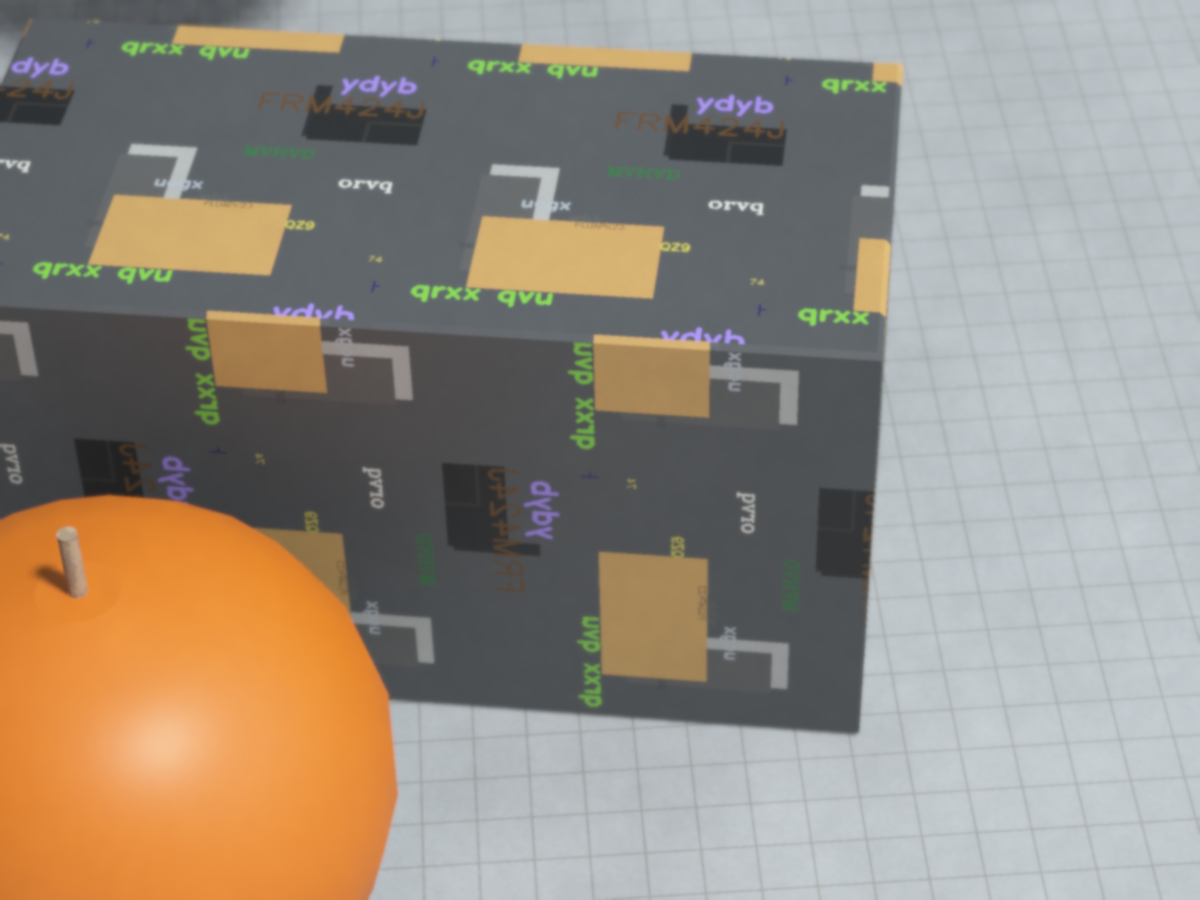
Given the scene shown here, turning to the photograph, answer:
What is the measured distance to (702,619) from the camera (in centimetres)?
43.4

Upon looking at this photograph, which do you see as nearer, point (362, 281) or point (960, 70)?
point (362, 281)

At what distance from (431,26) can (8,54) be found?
0.271 feet

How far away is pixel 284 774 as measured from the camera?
37.1cm

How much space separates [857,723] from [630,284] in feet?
0.267

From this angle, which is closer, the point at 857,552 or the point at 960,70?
the point at 857,552

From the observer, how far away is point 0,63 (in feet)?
1.899

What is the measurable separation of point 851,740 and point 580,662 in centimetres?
4.3

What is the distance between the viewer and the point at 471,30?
58.4 centimetres

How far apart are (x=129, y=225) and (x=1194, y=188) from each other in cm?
21.5

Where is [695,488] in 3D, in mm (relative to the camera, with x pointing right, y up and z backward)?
(13, -5, -416)

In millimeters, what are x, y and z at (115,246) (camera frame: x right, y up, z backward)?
(-68, 28, -416)

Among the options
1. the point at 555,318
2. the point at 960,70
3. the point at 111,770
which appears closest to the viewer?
the point at 111,770

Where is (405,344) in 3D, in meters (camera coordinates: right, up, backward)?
(-0.026, 0.014, -0.404)

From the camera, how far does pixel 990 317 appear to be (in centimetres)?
51.8

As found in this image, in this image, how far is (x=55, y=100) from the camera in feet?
1.448

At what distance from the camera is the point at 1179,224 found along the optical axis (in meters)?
0.536

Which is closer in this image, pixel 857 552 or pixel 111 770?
pixel 111 770

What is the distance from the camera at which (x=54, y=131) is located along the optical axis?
0.436 metres

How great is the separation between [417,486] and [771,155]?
0.229 feet

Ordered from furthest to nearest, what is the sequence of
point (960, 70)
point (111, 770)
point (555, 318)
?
point (960, 70) > point (555, 318) > point (111, 770)

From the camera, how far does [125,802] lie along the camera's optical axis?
0.362 meters

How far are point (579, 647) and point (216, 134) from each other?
0.303ft
